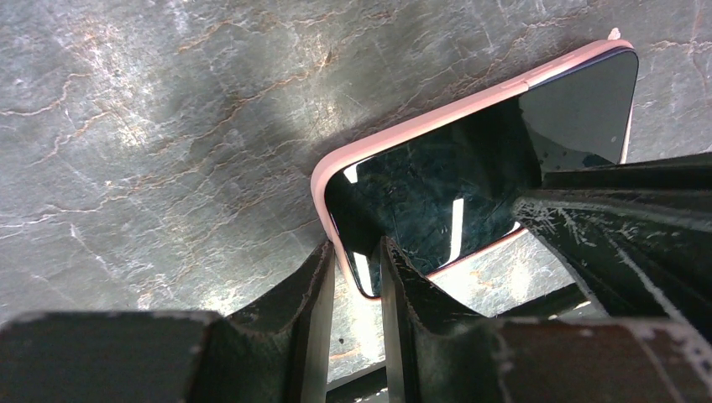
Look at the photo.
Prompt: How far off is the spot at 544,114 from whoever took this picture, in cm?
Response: 15.1

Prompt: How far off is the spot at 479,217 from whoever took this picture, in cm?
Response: 16.6

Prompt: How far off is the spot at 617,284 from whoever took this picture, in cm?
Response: 12.0

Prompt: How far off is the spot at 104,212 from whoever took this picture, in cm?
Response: 11.7

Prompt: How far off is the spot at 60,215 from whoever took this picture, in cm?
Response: 11.3

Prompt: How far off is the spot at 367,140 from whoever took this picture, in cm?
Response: 13.4

